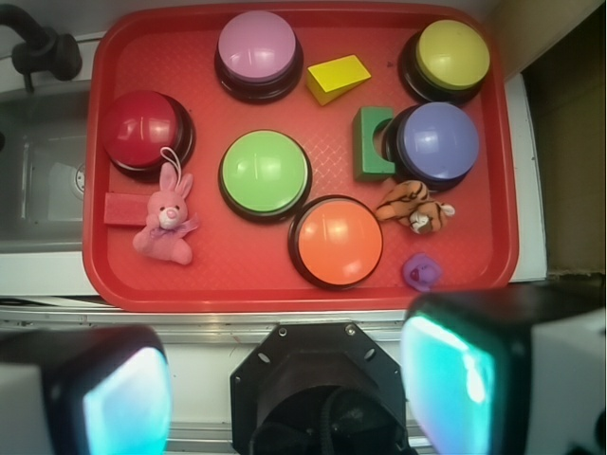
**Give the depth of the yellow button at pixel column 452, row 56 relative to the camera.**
27 centimeters

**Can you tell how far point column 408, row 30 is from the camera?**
32 centimeters

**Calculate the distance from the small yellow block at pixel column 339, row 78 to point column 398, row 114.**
7 centimeters

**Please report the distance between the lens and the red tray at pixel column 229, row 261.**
30 centimeters

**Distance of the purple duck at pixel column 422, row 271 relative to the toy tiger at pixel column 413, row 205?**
6 centimeters

